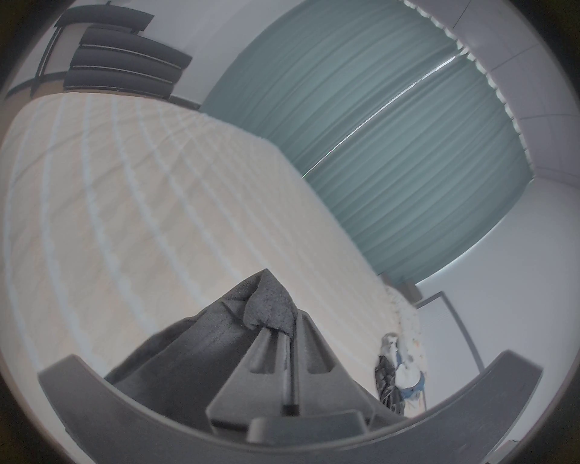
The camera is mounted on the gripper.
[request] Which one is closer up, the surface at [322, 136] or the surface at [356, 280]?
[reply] the surface at [356, 280]
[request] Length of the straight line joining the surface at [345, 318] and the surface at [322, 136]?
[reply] 56.2 inches
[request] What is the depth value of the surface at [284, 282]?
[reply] 13.5 inches
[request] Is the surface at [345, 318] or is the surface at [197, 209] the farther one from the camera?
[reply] the surface at [345, 318]
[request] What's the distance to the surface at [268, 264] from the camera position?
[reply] 13.4 inches
